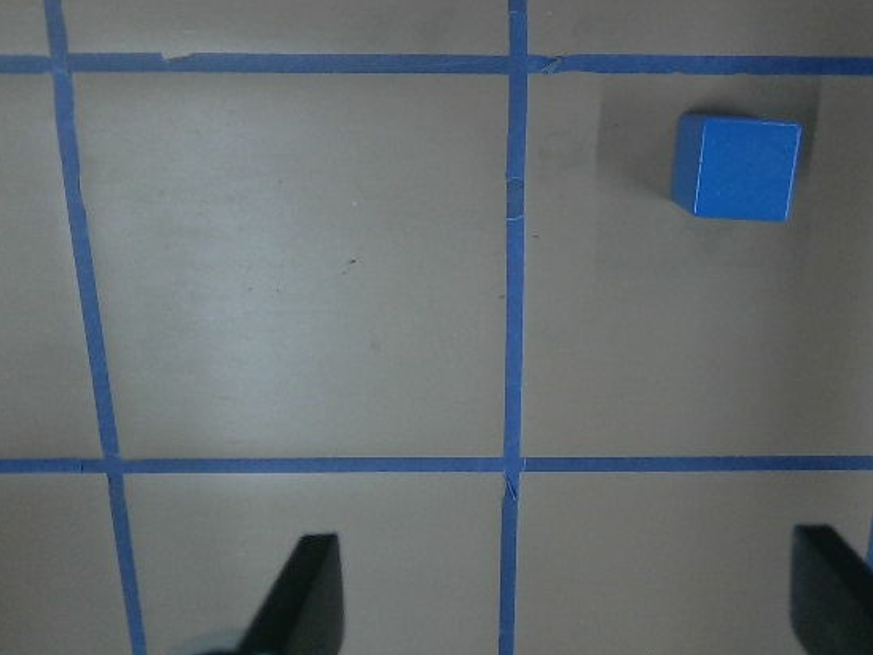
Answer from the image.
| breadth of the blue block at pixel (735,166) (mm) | 63 |
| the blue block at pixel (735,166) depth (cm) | 37.0 |
